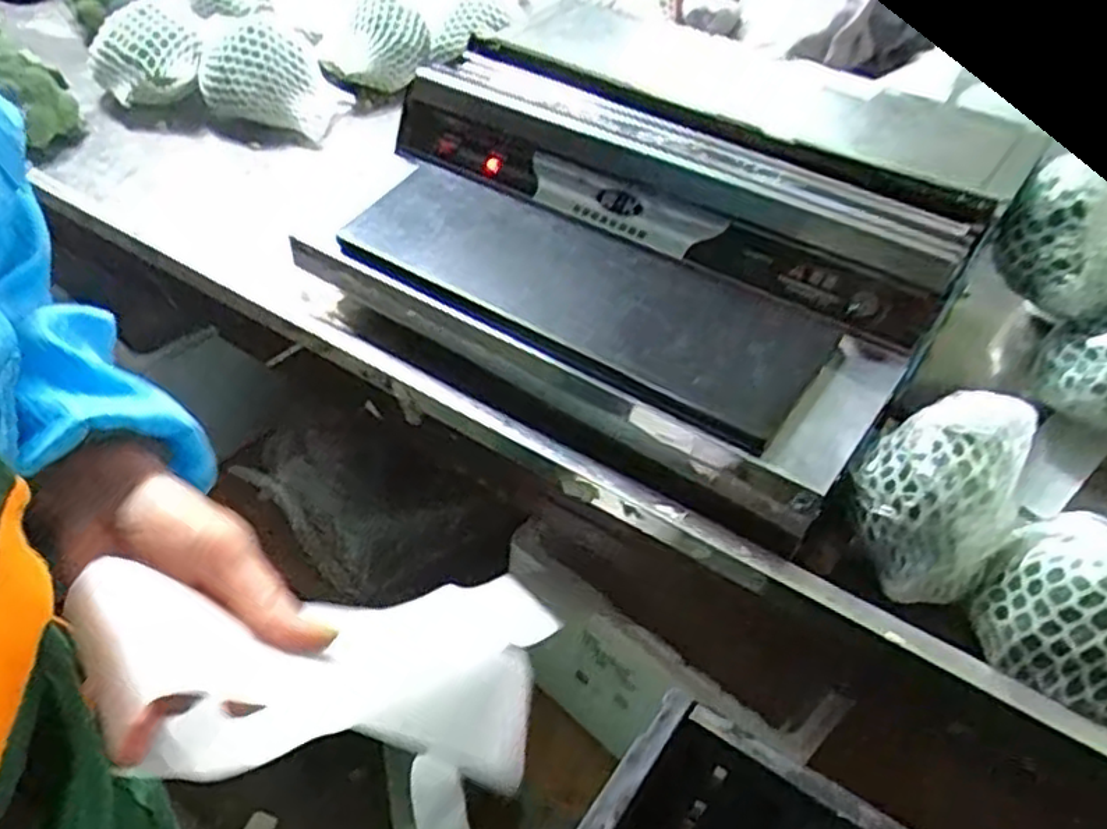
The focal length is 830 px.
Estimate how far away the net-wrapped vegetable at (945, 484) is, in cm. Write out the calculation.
Opposite edges: (947, 395), (947, 604)
Real size ≈ 14.0 cm
Size in the image = 604 - 395 = 209 px
Distance from the camera = focal length × real size / size in the image = 830 × 14.0 / 209 = 55.6 cm
